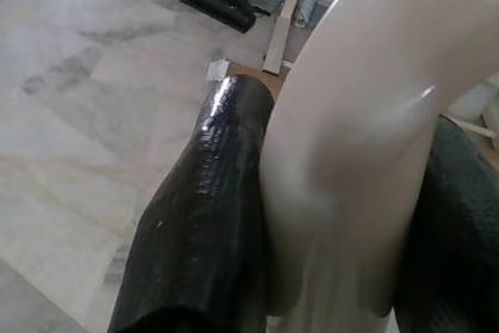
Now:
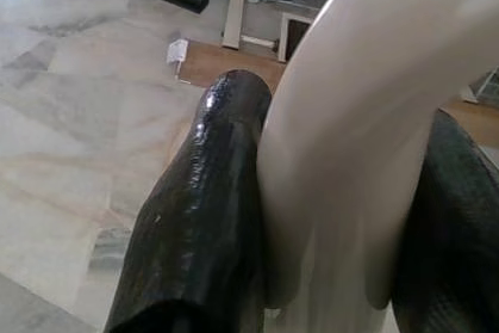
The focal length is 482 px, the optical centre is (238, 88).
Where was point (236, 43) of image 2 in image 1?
[277, 68]
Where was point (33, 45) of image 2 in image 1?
[80, 50]
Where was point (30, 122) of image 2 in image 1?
[67, 127]
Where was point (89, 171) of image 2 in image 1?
[117, 182]
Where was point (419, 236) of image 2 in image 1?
on the gripper
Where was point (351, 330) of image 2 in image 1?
on the gripper
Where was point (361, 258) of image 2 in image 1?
on the gripper
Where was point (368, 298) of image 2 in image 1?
on the gripper
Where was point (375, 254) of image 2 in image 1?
on the gripper
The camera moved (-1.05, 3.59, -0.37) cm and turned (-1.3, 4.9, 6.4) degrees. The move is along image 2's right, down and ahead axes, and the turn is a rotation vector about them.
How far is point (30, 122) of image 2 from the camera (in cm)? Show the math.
In image 1: (67, 127)
Lens distortion: small
Corrected for the turn = (67, 127) rotated by (1.3, -4.9, -6.4) degrees = (25, 139)
Shift in y = 139 - 122 = 17 px
Pixels from centre = 139 - 88 = 51 px
Depth = (focal length * move down - pixels from centre * move ahead) / shift = (482 * 3.59 - 51 * (-0.37)) / 17 = (1730.38 - (-18.87)) / 17 = 1749.25 / 17 = 102.9 cm
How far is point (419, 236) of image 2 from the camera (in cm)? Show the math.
In image 1: it moves with the camera, so can't triangulate
Estimated depth ~ 6.2 cm
